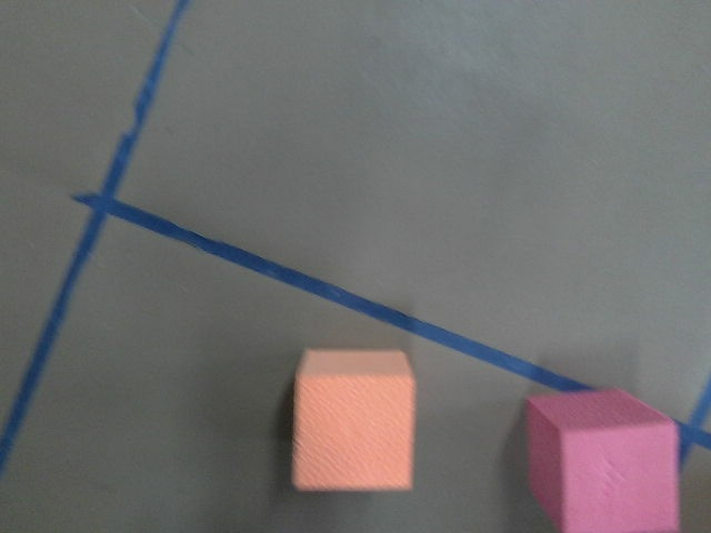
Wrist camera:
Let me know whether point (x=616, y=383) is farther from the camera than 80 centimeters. nope
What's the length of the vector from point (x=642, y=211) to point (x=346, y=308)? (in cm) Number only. 19
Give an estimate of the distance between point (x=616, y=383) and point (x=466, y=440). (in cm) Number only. 10
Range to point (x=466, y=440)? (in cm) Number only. 32
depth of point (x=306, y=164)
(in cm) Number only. 32
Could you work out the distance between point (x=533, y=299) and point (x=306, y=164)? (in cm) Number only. 16
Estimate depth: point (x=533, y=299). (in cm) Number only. 32
